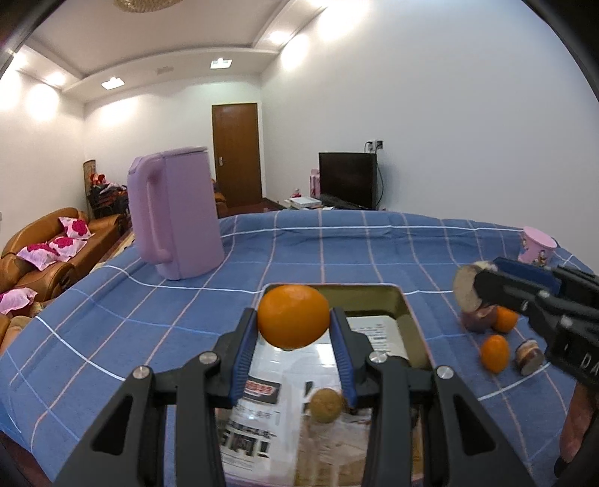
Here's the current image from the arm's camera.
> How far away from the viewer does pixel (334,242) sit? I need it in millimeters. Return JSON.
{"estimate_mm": 423}
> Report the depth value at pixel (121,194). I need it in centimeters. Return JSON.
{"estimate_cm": 288.6}
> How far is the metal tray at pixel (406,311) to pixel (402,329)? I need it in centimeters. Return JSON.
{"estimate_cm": 2.4}
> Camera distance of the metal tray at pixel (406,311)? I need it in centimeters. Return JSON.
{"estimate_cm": 20.0}
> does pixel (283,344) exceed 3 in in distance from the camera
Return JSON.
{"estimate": true}
